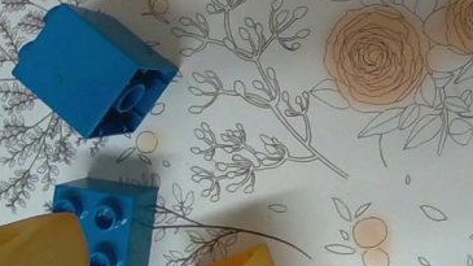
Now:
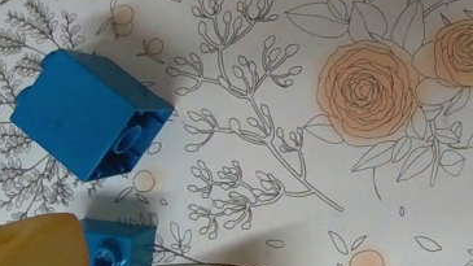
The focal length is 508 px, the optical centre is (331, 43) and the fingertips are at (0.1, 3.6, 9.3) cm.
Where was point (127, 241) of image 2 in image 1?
[129, 201]
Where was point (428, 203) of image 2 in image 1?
[435, 171]
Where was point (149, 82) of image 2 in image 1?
[154, 42]
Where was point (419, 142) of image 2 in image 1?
[427, 109]
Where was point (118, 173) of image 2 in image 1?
[121, 132]
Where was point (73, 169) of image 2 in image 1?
[76, 127]
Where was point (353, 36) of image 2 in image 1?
[363, 0]
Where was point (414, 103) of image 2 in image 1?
[423, 70]
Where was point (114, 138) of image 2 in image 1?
[117, 95]
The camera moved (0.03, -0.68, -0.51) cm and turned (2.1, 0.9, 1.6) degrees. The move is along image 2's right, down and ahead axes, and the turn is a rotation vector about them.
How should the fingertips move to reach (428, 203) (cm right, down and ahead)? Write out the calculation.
Same point in image 1: (435, 171)
Lens distortion: small
With the camera's turn undone = (435, 171) rotated by (-2.1, -0.9, -1.6) degrees = (432, 188)
Disparity in y = 188 - 203 = -15 px
Pixels from centre = 188 - 43 = 145 px
Depth = (focal length · move down - pixels from centre · move ahead) / disparity = (508 · (-0.68) - 145 · (-0.51)) / (-15) = (-345.44 - (-73.95)) / (-15) = -271.49 / (-15) = 18.1 cm
Right of the camera = (x - centre x) · depth / focal length = (428 - 331) · 18.1 / 508 = 3.5 cm
Down from the camera = (y - centre y) · depth / focal length = (203 - 43) · 18.1 / 508 = 5.7 cm
From the fingertips = (right, down, depth) - fingertips = (3.5, 5.7, 18.1) - (0.1, 3.6, 9.3) = (3.4, 2.1, 8.8) cm
If I closed now, would that point be between the fingertips? no
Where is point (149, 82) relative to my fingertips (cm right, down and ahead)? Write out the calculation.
Same point in image 1: (154, 42)
Lens distortion: small
With the camera's turn undone = (154, 42) rotated by (-2.1, -0.9, -1.6) degrees = (145, 66)
Disparity in y = 66 - 82 = -16 px
Pixels from centre = 66 - 43 = 23 px
Depth = (focal length · move down - pixels from centre · move ahead) / disparity = (508 · (-0.68) - 23 · (-0.51)) / (-16) = (-345.44 - (-11.73)) / (-16) = -333.71 / (-16) = 20.9 cm
Right of the camera = (x - centre x) · depth / focal length = (149 - 331) · 20.9 / 508 = -7.5 cm
Down from the camera = (y - centre y) · depth / focal length = (82 - 43) · 20.9 / 508 = 1.6 cm
From the fingertips = (right, down, depth) - fingertips = (-7.5, 1.6, 20.9) - (0.1, 3.6, 9.3) = (-7.6, -2.0, 11.6) cm
If I closed now, would that point be between the fingertips? no
